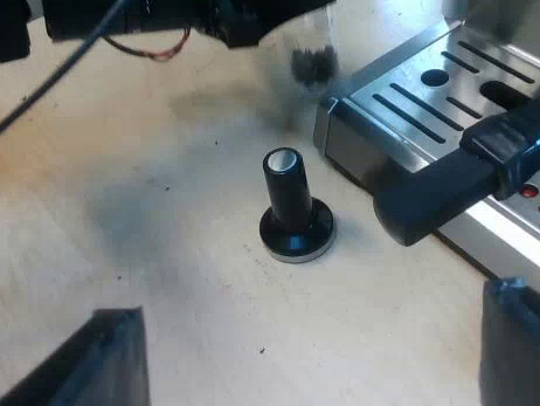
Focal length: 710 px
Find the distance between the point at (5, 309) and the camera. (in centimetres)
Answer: 48.0 cm
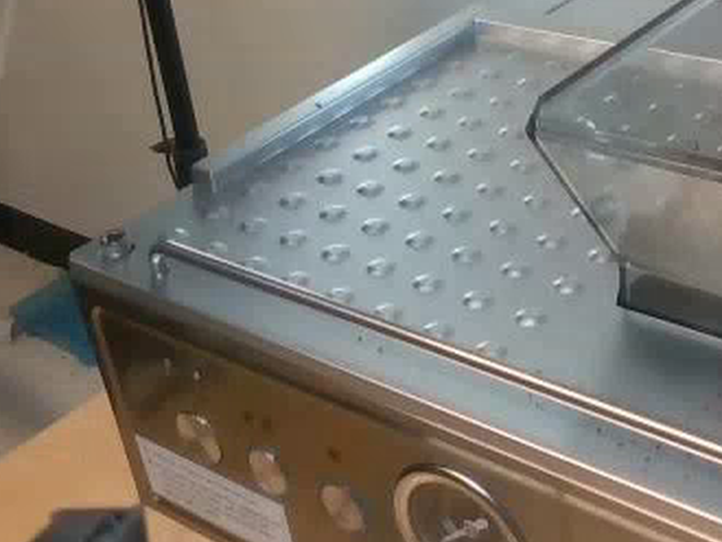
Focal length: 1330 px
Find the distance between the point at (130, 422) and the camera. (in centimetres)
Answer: 44.2 cm
